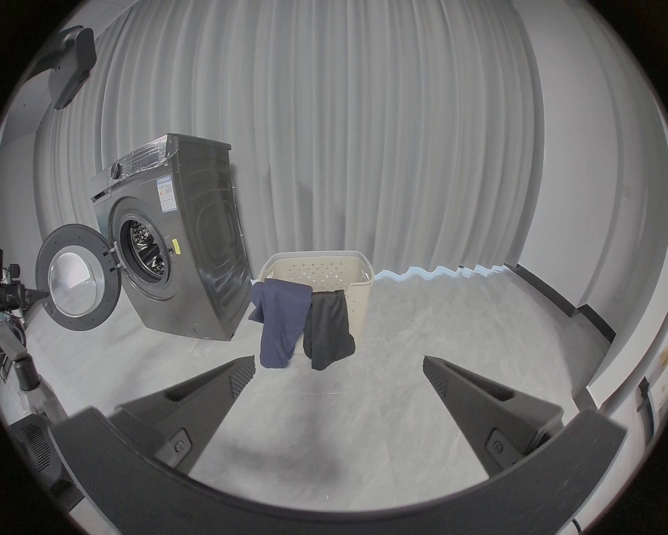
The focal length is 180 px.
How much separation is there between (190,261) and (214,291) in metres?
0.163

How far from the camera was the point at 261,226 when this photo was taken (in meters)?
1.069

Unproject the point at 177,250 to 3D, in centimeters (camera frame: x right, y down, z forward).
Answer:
(-53.3, -5.8, 49.2)

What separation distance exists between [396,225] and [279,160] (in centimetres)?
78.3

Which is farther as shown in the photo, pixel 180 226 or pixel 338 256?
pixel 338 256

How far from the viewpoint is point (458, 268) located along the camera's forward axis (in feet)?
4.275

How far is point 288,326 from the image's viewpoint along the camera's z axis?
1.753ft

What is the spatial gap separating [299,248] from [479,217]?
4.212 ft

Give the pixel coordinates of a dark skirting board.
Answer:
(556, 300)

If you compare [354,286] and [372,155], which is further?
[372,155]

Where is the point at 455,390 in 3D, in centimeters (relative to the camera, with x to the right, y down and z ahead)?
(5.9, 6.0, 6.6)

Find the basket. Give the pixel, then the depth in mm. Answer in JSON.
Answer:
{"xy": [320, 279], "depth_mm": 799}

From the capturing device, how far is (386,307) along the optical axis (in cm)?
96.7

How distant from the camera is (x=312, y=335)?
21.80 inches

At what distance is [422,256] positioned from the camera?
120.6cm

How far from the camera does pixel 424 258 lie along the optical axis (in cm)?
121.6

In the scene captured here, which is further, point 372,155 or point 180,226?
point 372,155

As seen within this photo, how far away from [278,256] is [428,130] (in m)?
1.030

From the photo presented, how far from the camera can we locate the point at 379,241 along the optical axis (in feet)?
3.624
